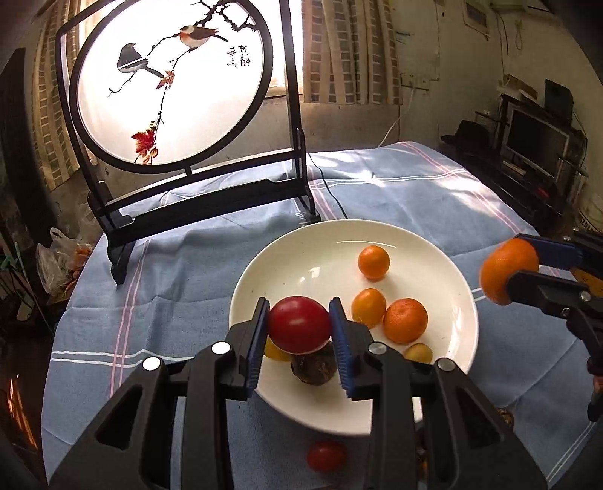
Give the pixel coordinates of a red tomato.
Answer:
[299, 329]

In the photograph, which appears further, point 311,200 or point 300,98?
point 300,98

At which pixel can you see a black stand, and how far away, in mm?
(177, 113), 246 mm

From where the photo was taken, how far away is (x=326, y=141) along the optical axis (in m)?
1.01

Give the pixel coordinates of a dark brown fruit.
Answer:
[314,368]

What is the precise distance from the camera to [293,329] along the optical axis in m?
0.10

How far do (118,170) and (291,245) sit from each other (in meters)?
1.10

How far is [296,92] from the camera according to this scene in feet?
0.88

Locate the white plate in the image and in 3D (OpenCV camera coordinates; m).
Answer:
[320,241], at (0.029, -0.008, 0.298)

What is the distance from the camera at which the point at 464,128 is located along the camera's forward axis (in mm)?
839

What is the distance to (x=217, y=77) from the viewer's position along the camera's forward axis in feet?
0.77

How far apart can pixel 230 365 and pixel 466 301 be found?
0.24 meters

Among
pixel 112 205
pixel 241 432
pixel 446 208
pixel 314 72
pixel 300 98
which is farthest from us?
pixel 300 98

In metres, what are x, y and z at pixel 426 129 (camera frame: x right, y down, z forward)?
(0.689, -0.634, 0.985)

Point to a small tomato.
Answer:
[326,456]

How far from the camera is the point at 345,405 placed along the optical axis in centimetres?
16.0

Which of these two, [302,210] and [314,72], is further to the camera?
[314,72]

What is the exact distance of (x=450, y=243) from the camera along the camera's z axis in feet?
1.00

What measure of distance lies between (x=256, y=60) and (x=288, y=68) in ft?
0.16

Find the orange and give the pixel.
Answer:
(507, 270)

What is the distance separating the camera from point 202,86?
236 mm

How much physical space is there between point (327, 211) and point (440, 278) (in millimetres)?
215

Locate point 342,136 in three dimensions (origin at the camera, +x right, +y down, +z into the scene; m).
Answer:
(0.212, -0.531, 1.000)
